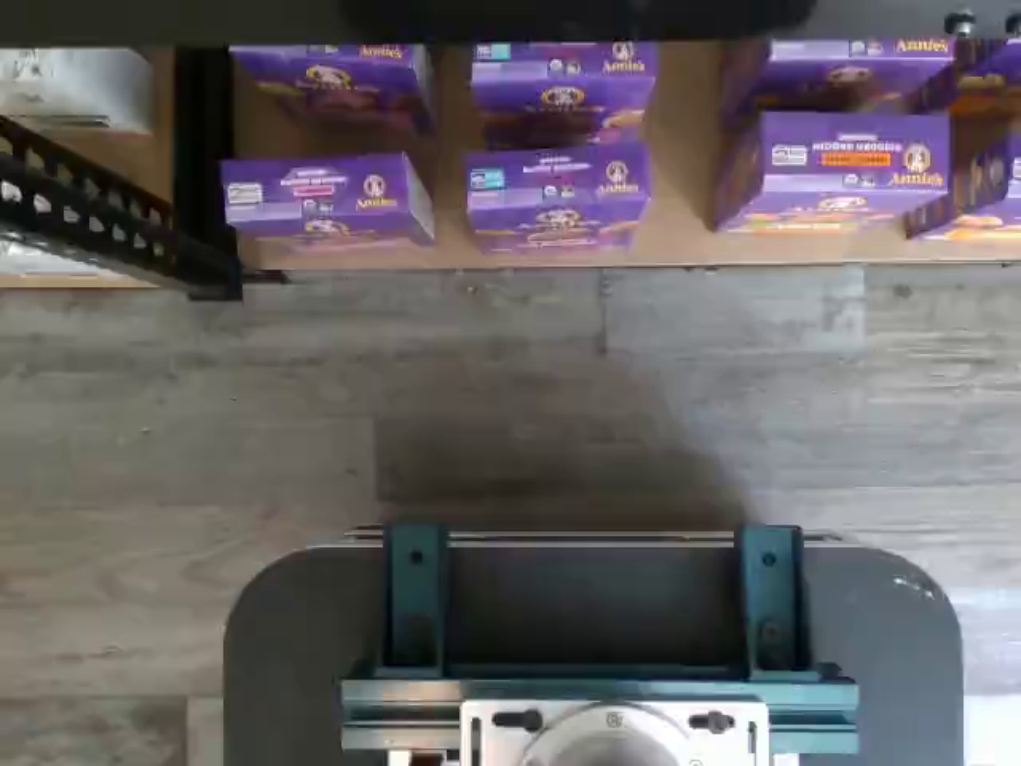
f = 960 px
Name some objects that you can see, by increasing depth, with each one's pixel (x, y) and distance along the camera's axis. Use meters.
- black metal shelf frame: [55, 200], 0.619 m
- purple box: [792, 171], 0.719 m
- purple box: [594, 197], 0.719 m
- purple box: [366, 200], 0.720 m
- purple box: [825, 75], 0.748 m
- purple box: [527, 94], 0.752 m
- purple box: [983, 203], 0.763 m
- purple box: [985, 75], 0.771 m
- purple box: [390, 86], 0.792 m

